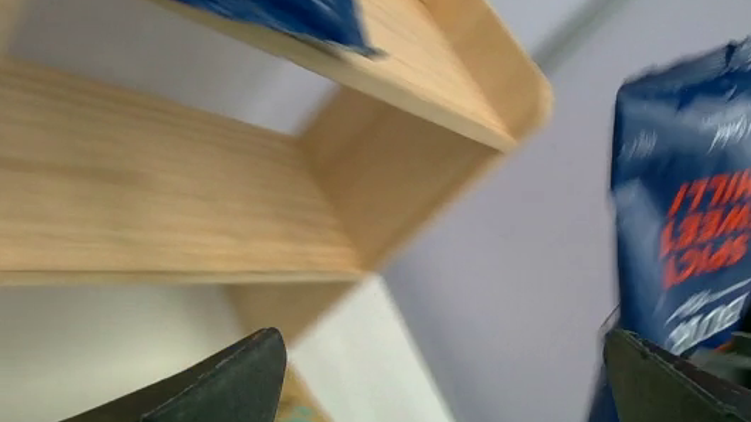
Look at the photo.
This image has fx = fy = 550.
the bag at (706,122) forward offset from the gripper tips along the approach axis ... 8.6 centimetres
end effector lateral offset to the bag at (706,122) ... Right by 9.0 centimetres
